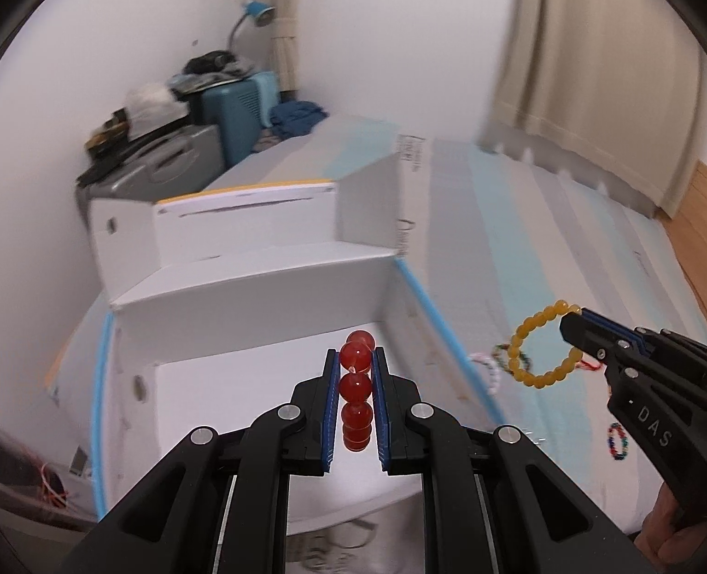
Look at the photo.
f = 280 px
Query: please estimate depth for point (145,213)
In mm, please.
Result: 357 mm
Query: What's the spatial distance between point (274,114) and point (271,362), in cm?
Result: 99.7 cm
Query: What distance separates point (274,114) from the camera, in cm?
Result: 93.2 cm
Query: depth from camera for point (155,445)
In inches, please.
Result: 8.9 in
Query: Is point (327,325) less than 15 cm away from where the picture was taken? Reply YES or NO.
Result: NO
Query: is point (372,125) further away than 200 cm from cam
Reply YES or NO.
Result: NO
